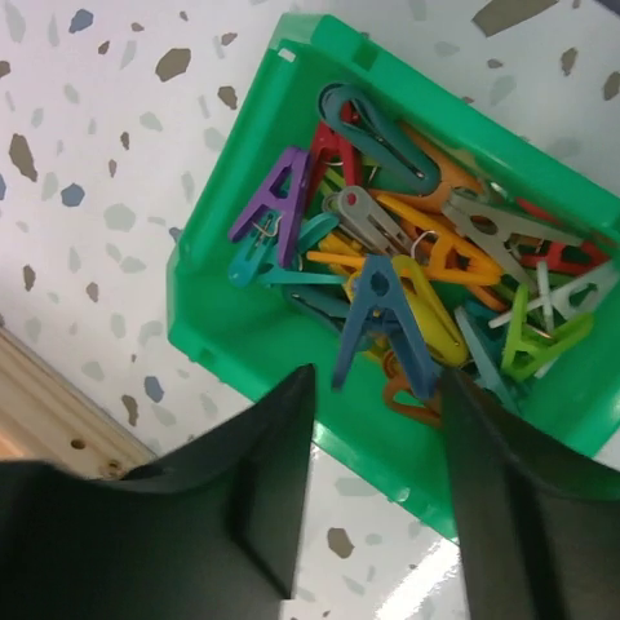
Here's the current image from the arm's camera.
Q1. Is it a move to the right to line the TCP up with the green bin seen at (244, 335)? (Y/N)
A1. N

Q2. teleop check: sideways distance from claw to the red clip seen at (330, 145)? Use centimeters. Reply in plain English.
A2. Laterally, the red clip seen at (330, 145) lies away from the gripper tips by 2.0 centimeters to the left.

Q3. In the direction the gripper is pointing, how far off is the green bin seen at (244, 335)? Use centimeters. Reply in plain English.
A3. Ignoring sideways offset, the green bin seen at (244, 335) is ahead of the fingertips along the gripper's pointing direction by 3.7 centimeters.

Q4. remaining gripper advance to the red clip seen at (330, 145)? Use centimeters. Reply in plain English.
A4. Moving straight along its axis, the tool tip reaches the level of the red clip seen at (330, 145) after 10.5 centimeters.

